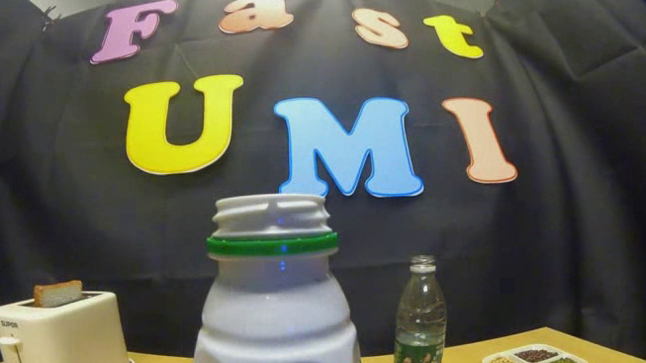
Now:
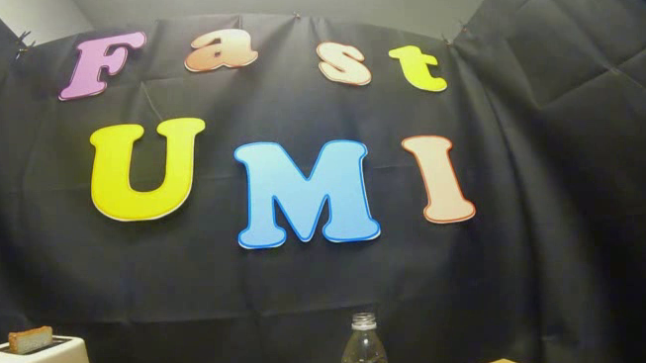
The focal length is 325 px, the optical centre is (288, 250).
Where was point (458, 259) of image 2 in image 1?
[500, 219]
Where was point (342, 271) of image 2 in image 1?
[385, 227]
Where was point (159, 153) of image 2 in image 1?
[197, 108]
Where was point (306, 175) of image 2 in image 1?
[347, 130]
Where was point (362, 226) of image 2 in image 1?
[405, 182]
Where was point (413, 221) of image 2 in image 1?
[455, 179]
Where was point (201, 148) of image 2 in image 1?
[239, 103]
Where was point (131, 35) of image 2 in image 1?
[161, 2]
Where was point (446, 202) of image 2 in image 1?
[488, 162]
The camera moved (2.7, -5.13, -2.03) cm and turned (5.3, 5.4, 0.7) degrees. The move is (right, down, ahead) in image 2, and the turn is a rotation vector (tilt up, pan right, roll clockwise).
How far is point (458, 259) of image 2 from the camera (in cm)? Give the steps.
Same point in image 1: (500, 219)
Lens distortion: too large to triangulate
Estimated depth ≈ 80.4 cm
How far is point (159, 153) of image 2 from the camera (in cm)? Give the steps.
Same point in image 1: (197, 108)
Lens distortion: too large to triangulate
Estimated depth ≈ 75.5 cm
